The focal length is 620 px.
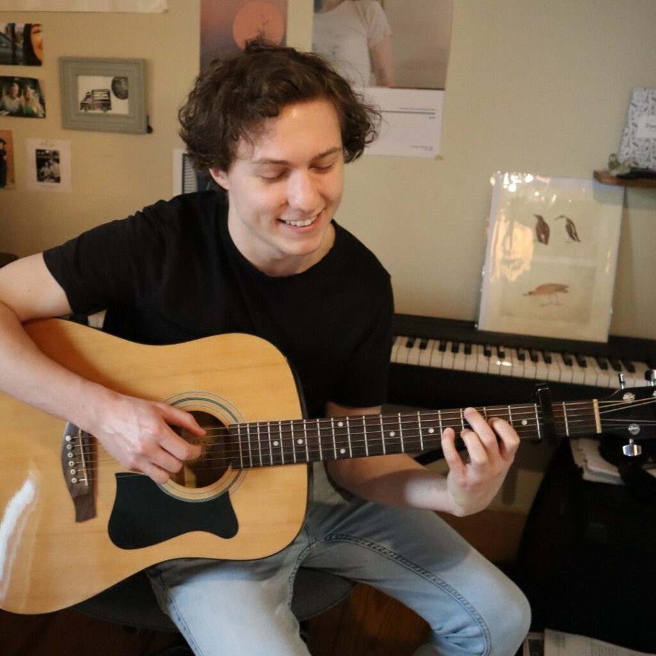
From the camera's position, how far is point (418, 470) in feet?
3.88

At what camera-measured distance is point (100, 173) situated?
200 centimetres

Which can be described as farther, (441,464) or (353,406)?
(441,464)

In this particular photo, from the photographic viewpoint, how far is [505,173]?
1.74 m

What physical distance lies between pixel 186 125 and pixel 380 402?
0.65 m

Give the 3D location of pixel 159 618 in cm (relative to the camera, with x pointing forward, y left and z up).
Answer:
(105, 28, -49)

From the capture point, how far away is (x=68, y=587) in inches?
41.0

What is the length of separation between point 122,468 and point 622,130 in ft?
4.91

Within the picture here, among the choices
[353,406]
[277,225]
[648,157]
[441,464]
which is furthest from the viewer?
[441,464]

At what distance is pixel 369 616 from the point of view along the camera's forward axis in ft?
5.65

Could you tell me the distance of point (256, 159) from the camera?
98 cm

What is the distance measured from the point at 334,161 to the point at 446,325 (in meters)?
0.89

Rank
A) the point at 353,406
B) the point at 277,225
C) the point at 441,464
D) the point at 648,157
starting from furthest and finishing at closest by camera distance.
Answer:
the point at 441,464
the point at 648,157
the point at 353,406
the point at 277,225

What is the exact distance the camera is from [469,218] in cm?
181

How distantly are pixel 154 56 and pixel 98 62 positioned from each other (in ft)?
0.58

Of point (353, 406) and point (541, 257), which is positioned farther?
point (541, 257)

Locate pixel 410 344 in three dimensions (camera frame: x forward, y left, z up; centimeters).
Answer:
(165, -22, -4)

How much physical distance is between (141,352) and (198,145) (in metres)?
0.38

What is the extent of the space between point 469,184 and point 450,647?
1.20 metres

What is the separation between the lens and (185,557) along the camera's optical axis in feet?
3.42

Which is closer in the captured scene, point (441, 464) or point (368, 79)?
point (368, 79)

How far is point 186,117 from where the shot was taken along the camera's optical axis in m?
1.17

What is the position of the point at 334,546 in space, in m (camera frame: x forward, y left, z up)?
(1.19, -0.01, -0.42)
